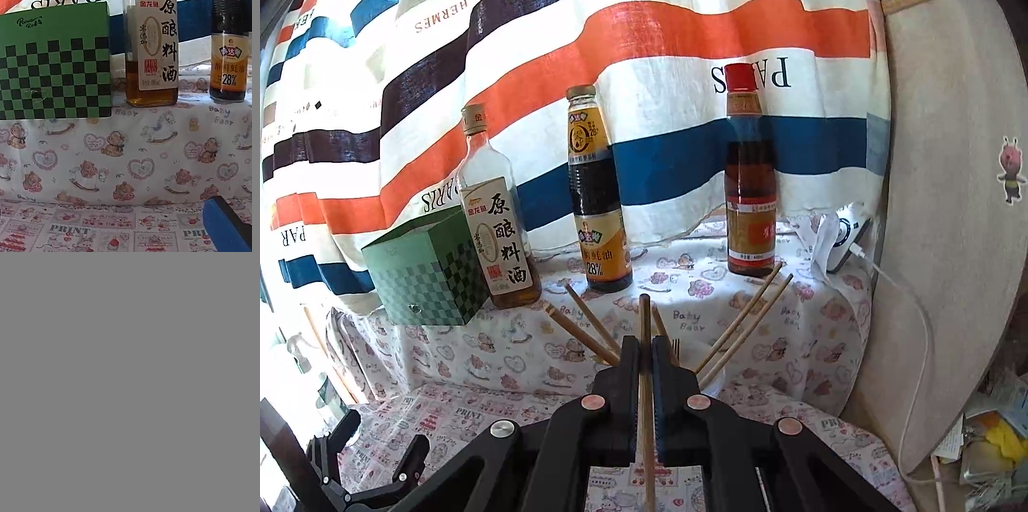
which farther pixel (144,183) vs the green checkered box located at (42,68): Pixel (144,183)
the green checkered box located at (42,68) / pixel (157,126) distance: 0.157 meters
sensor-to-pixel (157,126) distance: 0.304 meters
